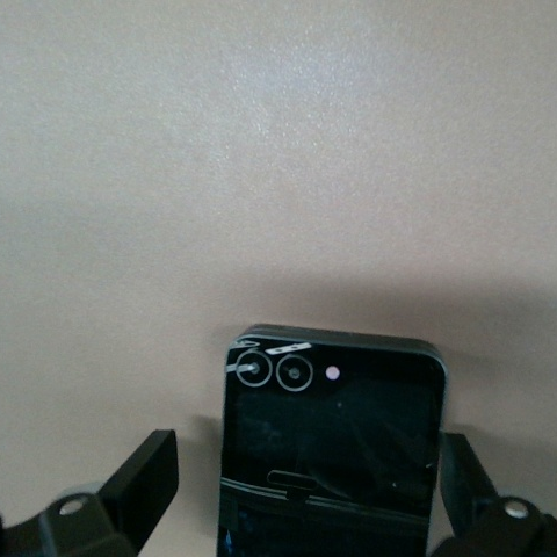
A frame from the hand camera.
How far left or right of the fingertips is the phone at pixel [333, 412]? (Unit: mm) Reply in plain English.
Probably 8 mm to the right.
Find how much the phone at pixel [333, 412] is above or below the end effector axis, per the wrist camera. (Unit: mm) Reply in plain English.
Jog 21 mm up.
